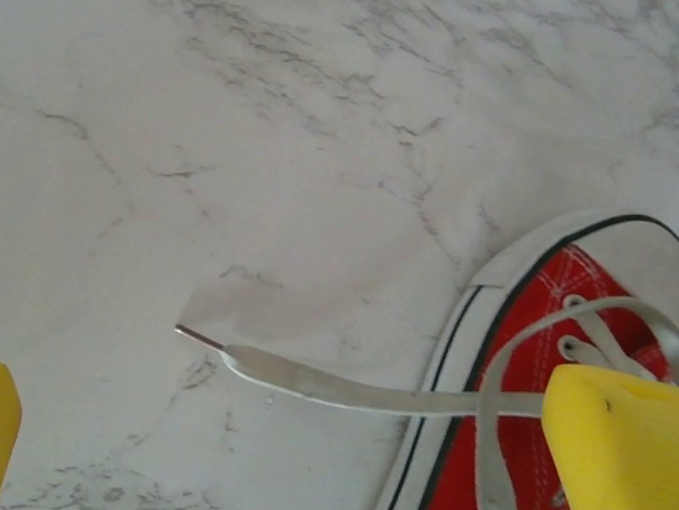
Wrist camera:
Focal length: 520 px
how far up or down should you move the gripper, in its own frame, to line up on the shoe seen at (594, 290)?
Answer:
Down: 2.0 in.
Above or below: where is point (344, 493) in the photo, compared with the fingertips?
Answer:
Below.
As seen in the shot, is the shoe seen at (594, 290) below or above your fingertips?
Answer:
Above.
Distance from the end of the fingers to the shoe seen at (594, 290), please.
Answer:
Roughly 6.6 in.
